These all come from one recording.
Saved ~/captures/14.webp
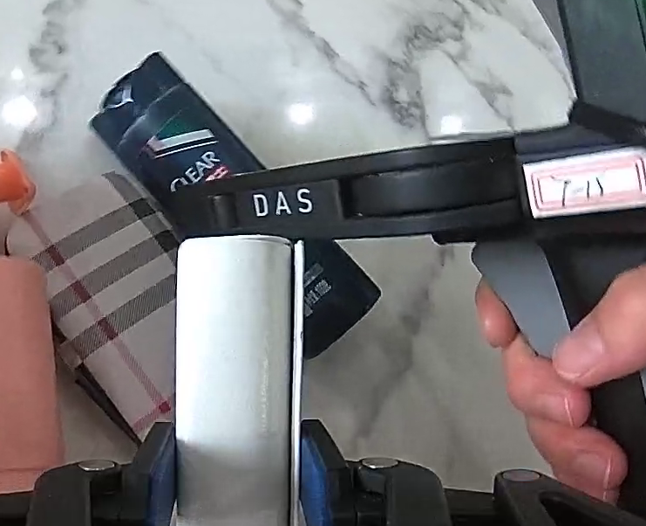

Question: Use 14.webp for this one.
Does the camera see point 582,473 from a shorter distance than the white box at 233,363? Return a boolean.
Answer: false

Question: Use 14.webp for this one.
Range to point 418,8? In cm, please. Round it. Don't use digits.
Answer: forty-two centimetres

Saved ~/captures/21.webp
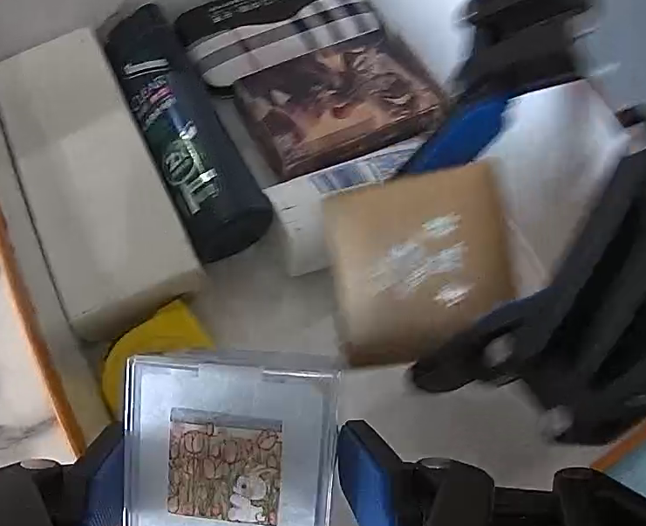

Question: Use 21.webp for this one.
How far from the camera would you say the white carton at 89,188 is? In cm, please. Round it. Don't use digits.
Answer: twenty-seven centimetres

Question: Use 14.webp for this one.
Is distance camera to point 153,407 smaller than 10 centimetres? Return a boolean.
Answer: false

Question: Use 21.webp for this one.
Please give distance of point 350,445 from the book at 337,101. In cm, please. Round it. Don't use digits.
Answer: twenty-one centimetres

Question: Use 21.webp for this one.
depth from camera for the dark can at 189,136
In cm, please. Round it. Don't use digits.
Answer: twenty-eight centimetres

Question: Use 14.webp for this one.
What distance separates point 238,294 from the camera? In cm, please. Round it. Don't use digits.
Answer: thirteen centimetres

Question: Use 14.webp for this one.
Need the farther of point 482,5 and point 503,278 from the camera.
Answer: point 482,5

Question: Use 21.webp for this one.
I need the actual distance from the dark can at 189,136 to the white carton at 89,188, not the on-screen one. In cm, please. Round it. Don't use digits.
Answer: five centimetres

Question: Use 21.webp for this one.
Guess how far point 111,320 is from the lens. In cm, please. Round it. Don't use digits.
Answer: twenty-five centimetres

